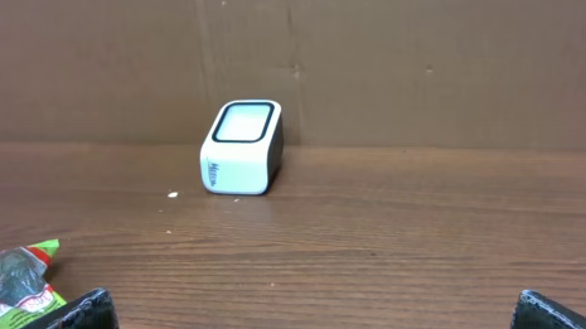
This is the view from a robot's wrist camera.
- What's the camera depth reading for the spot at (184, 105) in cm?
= 69.6
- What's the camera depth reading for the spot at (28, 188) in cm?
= 61.1
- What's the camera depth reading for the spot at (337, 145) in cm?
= 65.6
